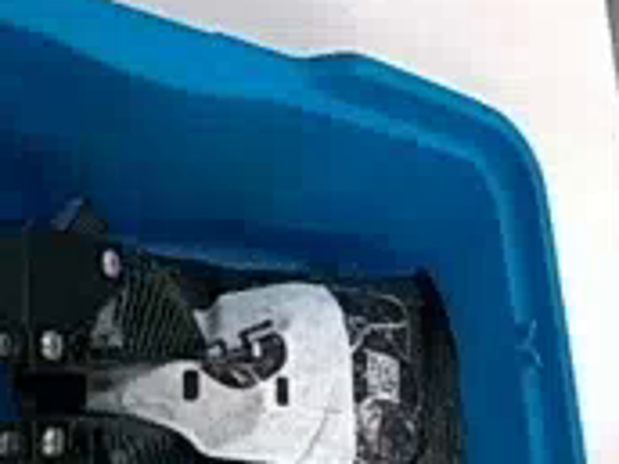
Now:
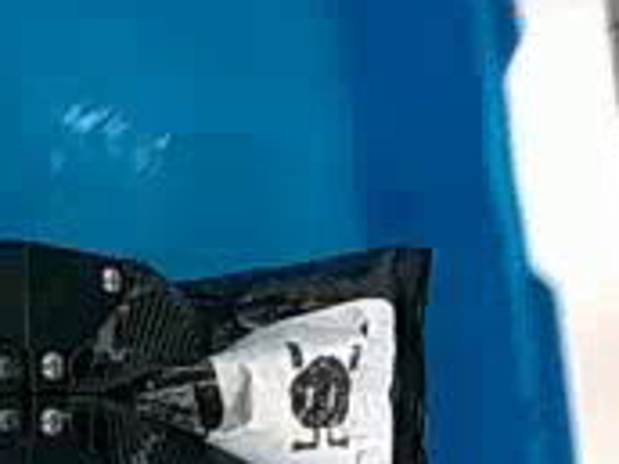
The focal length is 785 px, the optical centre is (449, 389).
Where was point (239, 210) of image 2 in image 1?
out of view
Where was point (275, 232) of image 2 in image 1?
out of view
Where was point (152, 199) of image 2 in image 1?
out of view
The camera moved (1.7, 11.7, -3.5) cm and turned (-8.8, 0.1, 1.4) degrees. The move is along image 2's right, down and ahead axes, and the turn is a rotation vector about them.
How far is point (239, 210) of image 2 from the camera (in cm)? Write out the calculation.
Same point in image 1: out of view, so can't triangulate
Depth ~ 27.9 cm
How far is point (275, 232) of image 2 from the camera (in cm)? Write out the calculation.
Same point in image 1: out of view, so can't triangulate
Depth ~ 28.8 cm
